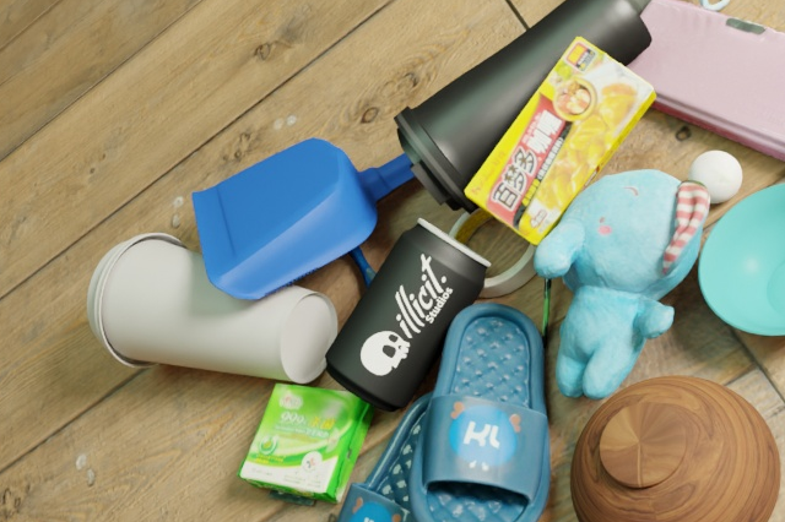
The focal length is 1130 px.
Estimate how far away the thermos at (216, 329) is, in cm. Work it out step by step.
Opposite edges: (91, 276), (325, 366)
Actual size parallel to the image plane ≈ 23.2 cm
Size in the image = √((325 − 91)² + (366 − 276)²) = 251 px
Distance = focal length × actual size ÷ size in the image = 1130 × 23.2 ÷ 251 = 104.4 cm
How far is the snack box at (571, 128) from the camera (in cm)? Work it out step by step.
Opposite edges: (620, 62), (501, 222)
Actual size parallel to the image plane ≈ 15.6 cm
Size in the image = √((620 − 501)² + (222 − 62)²) = 199 px
Distance = focal length × actual size ÷ size in the image = 1130 × 15.6 ÷ 199 = 88.6 cm
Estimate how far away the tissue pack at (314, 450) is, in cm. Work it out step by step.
Opposite edges: (329, 389), (283, 499)
Actual size parallel to the image plane ≈ 10.3 cm
Size in the image = √((329 − 283)² + (499 − 389)²) = 119 px
Distance = focal length × actual size ÷ size in the image = 1130 × 10.3 ÷ 119 = 97.8 cm
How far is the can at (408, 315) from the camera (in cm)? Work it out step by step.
Opposite edges: (456, 239), (356, 394)
Actual size parallel to the image plane ≈ 15.1 cm
Size in the image = √((456 − 356)² + (394 − 239)²) = 184 px
Distance = focal length × actual size ÷ size in the image = 1130 × 15.1 ÷ 184 = 92.7 cm
